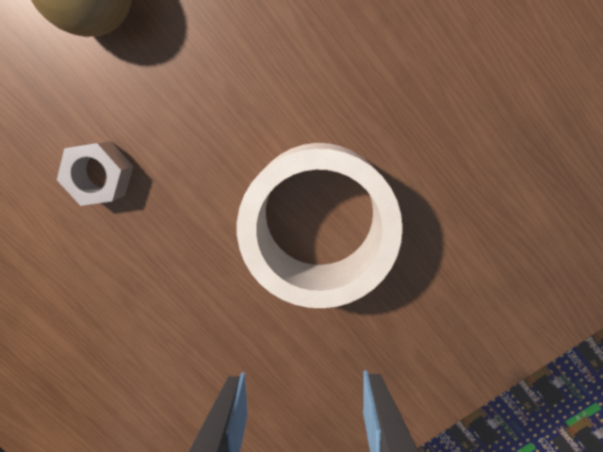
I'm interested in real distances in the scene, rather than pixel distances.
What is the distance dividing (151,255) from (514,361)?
284 mm

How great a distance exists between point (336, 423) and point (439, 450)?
1152mm

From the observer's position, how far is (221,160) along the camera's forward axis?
0.31 m

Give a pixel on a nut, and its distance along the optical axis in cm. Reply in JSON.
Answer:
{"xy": [80, 179], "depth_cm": 30.4}

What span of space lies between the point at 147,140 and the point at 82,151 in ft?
0.14

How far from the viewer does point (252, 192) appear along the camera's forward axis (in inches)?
10.33

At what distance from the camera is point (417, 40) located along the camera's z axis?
282mm

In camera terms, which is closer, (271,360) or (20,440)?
(271,360)

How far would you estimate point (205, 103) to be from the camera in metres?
0.30

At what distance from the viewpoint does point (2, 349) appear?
35.2 centimetres

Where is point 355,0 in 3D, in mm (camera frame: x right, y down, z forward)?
(34, -141, 278)

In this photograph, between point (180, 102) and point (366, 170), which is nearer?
point (366, 170)

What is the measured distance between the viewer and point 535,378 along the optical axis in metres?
1.24

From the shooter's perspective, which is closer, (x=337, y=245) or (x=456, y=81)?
(x=456, y=81)

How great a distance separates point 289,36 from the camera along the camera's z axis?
0.934 ft

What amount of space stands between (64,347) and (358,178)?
0.880 feet

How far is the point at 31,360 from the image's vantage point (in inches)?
13.91

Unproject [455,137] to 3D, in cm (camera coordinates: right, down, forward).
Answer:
(10.3, -5.9, 29.6)
